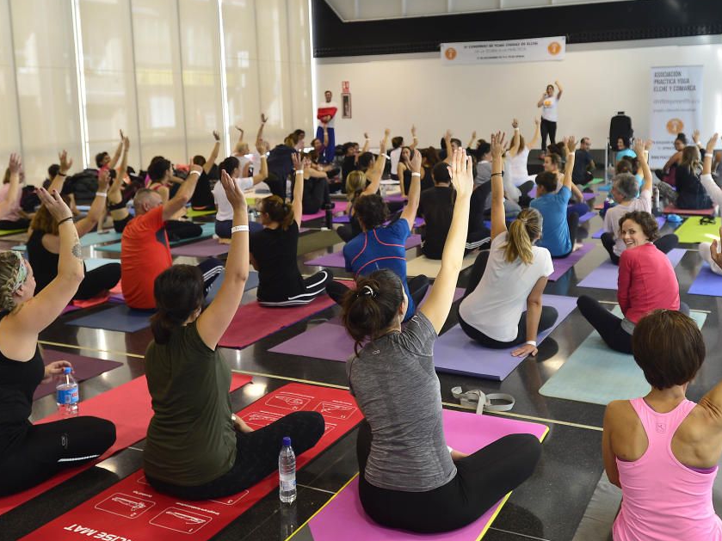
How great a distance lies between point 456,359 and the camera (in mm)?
4993

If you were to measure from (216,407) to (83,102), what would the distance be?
11.7m

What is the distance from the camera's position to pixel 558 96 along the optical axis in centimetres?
1680

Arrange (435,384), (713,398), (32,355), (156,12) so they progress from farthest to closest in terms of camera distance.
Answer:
(156,12)
(32,355)
(435,384)
(713,398)

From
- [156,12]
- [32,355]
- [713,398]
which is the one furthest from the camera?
[156,12]

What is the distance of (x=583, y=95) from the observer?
17231 mm

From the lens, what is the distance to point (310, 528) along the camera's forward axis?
3.09 metres

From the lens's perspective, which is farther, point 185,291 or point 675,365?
point 185,291

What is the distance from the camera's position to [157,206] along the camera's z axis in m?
6.28

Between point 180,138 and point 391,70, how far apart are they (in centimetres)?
574

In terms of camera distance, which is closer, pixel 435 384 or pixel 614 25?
pixel 435 384

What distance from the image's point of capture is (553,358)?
5044mm

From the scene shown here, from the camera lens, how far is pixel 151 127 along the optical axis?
15.0 m

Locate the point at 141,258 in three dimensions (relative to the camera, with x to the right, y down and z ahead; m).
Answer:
(-1.69, -0.09, 6.23)

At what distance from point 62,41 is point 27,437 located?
11.2 meters

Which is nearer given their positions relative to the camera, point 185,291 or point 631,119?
point 185,291

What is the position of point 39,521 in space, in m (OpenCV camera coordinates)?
(-1.29, 1.01, 3.23)

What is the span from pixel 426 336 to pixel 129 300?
4.21 metres

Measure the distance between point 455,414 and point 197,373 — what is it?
153cm

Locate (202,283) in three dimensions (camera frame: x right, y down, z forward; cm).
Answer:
(-62, 5, 318)

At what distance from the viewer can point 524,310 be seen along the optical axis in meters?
5.79

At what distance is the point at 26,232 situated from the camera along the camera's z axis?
34.8 ft

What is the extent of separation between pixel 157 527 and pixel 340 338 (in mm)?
2623
